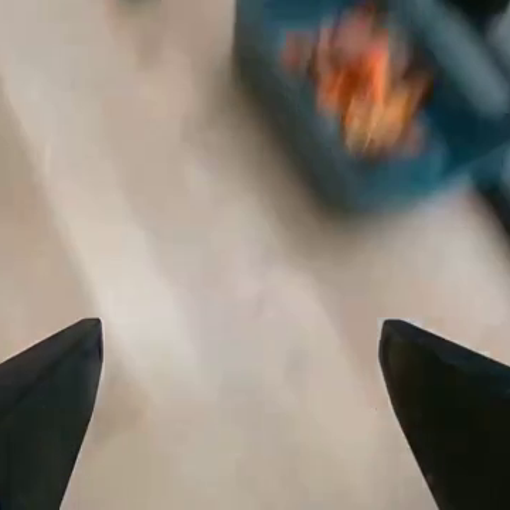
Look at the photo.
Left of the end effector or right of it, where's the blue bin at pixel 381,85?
Right.
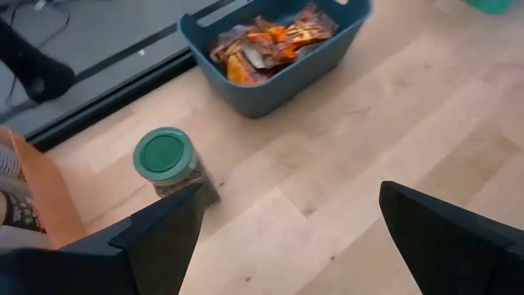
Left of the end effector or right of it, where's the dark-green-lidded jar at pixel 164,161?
Left.
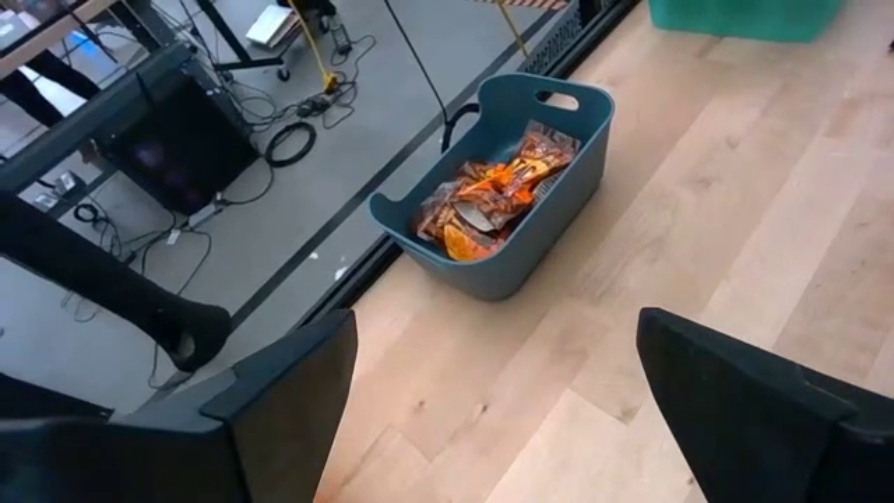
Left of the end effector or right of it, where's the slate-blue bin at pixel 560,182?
Right.
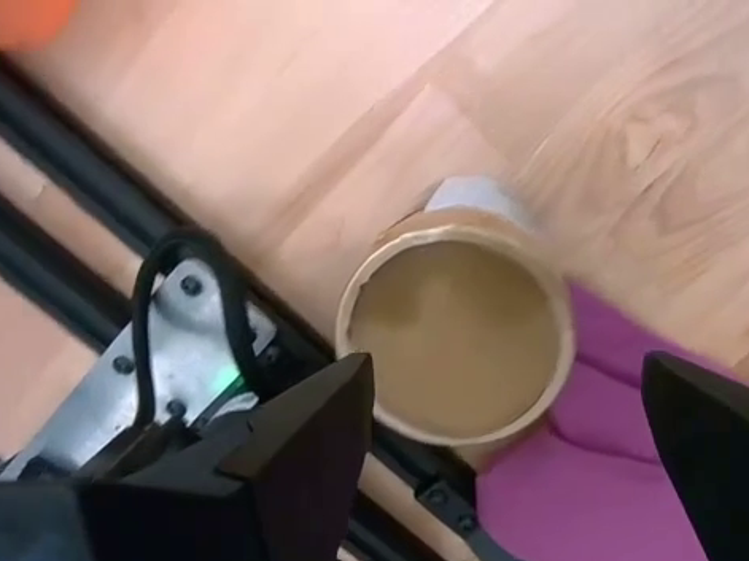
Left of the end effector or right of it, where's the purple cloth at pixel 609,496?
Right.
